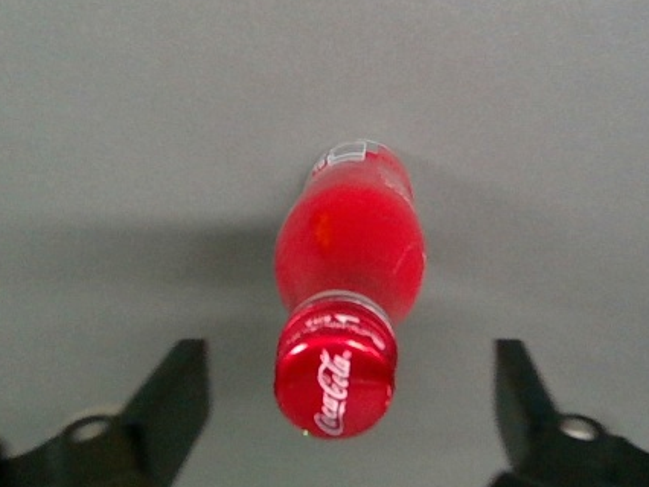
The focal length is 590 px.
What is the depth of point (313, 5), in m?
0.287
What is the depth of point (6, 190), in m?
0.298
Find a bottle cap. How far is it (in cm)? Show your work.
Position in the image: (337, 343)
Edge pixels: (328, 436), (343, 294)
Apparent size = √((343 - 328)² + (436 - 294)²) = 143 px
Actual size ≈ 2.9 cm
Distance = focal length · actual size / apparent size = 590 · 2.9 / 143 = 12.0 cm
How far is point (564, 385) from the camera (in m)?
0.329
